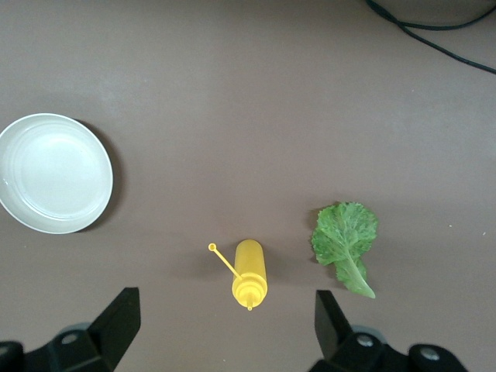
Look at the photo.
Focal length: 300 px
> How much more must the gripper move forward for its fingers to be level with the yellow sauce bottle? Use a full sentence.
The gripper's remaining advance to be level with the yellow sauce bottle is 21.3 cm.
> Lateral offset, tool tip to the yellow sauce bottle? Use a full sentence.
To be in line with the yellow sauce bottle, the fingertips should slide 1.4 cm right.
